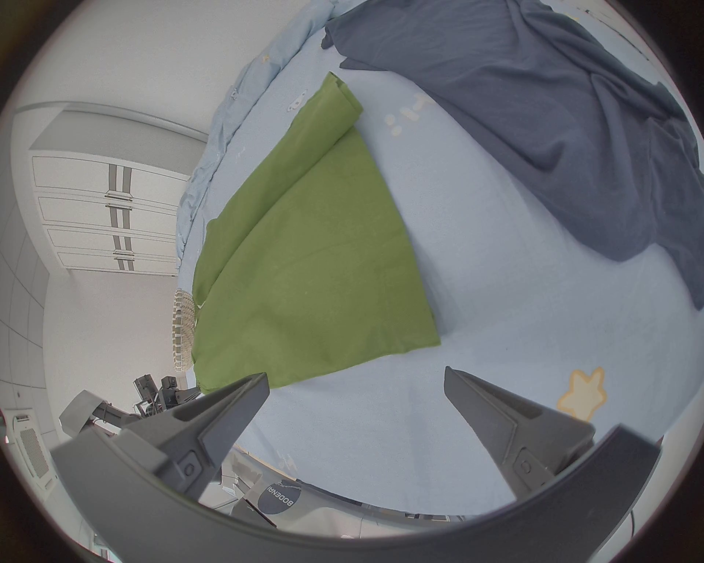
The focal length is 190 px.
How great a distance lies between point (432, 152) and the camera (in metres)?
0.12

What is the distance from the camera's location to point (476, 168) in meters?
0.10

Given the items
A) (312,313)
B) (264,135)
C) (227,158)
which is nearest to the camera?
(312,313)

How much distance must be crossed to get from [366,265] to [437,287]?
52 mm

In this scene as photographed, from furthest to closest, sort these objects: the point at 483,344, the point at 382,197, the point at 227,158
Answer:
the point at 227,158 > the point at 382,197 > the point at 483,344

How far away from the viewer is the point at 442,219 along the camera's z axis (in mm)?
113

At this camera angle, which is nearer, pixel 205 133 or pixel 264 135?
pixel 264 135

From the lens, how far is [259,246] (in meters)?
0.20

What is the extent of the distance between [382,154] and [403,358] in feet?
0.53

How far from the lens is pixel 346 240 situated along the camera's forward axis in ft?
0.49

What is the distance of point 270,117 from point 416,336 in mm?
480

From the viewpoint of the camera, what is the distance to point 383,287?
0.13 m

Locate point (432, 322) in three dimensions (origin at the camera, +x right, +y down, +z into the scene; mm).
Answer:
(50, 24, 109)

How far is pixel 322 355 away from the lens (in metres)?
0.15

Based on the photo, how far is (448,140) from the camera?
0.357ft

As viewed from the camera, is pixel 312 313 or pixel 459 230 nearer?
pixel 459 230

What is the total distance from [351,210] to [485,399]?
0.483 feet

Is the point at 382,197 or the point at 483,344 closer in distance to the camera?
the point at 483,344

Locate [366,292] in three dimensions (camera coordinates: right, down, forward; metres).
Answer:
(0.011, 0.008, 0.135)

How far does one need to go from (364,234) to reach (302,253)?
0.07 m

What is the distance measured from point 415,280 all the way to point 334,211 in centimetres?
9.1

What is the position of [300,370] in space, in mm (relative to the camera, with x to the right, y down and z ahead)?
(-47, 82, 165)

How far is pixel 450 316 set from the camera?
0.11 m
